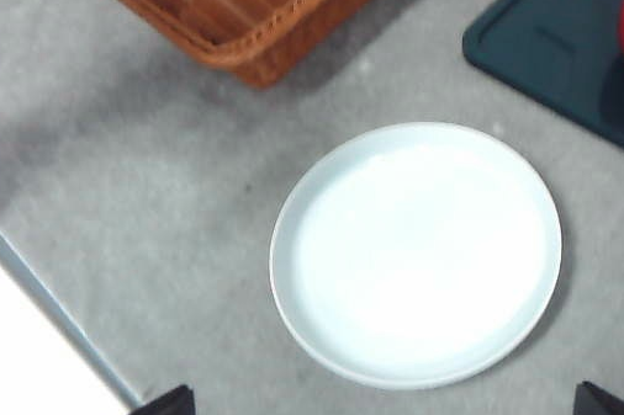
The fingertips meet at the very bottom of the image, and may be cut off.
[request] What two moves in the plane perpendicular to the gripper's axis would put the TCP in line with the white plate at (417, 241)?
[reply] Shift 2 centimeters right and 5 centimeters down.
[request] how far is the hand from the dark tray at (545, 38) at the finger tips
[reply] That's about 38 centimeters.
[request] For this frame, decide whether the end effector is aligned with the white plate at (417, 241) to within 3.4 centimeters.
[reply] No.
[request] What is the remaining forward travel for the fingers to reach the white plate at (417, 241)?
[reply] 25 centimeters forward.
